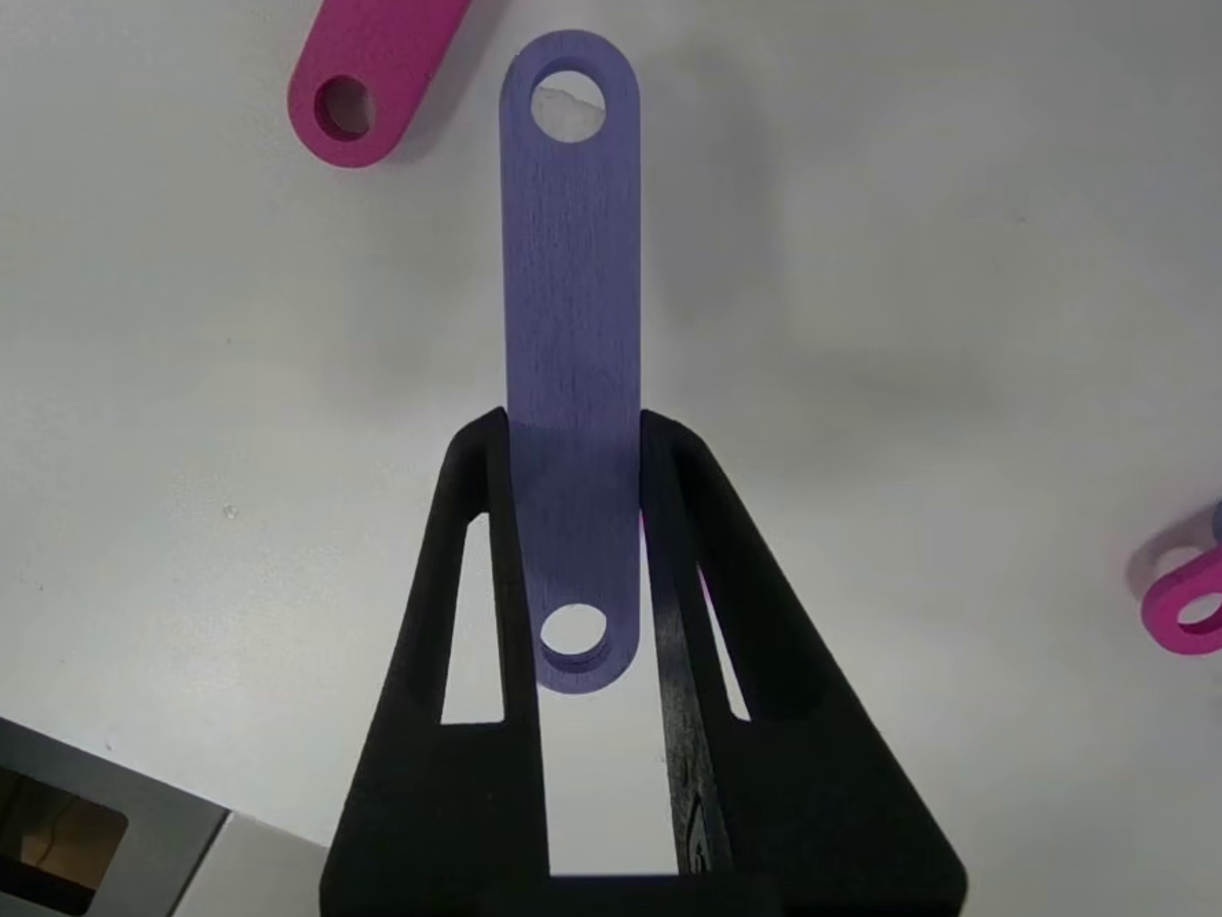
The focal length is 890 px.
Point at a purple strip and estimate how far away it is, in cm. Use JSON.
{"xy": [571, 183], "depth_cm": 10.8}
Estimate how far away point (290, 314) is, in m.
0.155
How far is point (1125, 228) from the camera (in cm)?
14.1
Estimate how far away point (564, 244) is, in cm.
11.0
